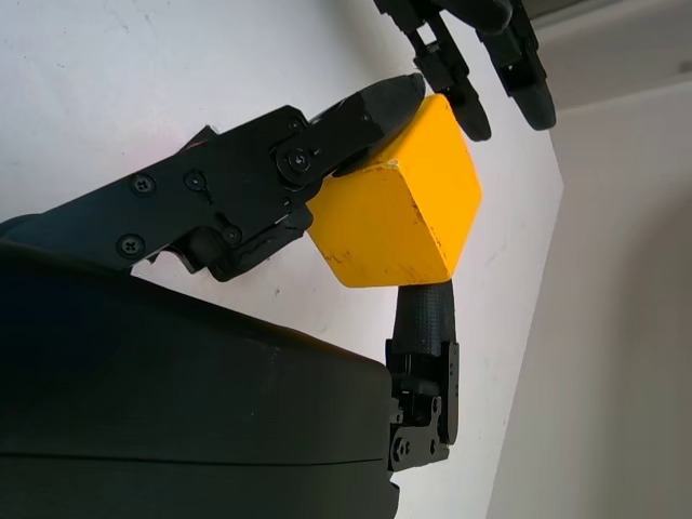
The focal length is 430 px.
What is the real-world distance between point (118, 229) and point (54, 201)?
16.0cm

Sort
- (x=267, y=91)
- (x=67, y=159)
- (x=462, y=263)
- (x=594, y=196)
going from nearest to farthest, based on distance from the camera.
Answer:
(x=67, y=159) < (x=267, y=91) < (x=462, y=263) < (x=594, y=196)

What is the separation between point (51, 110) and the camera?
0.192 metres

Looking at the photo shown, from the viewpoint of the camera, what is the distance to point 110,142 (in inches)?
8.36

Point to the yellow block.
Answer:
(399, 210)

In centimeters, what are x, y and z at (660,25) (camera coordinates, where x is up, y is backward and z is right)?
(71.0, -127.2, 92.0)

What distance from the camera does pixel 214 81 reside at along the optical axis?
259mm

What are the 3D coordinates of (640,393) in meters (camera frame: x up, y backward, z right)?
(-0.231, -0.735, 0.499)

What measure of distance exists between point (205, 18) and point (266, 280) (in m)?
0.167

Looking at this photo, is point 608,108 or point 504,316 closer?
point 504,316

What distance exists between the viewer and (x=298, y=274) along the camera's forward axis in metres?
0.319

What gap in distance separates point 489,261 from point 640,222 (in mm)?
530

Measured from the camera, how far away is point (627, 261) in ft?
2.891

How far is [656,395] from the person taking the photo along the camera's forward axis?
72.5cm

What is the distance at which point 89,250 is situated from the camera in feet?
0.218

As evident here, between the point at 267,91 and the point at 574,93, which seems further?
the point at 574,93

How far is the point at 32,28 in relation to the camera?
0.187 meters

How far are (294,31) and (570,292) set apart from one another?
787 millimetres
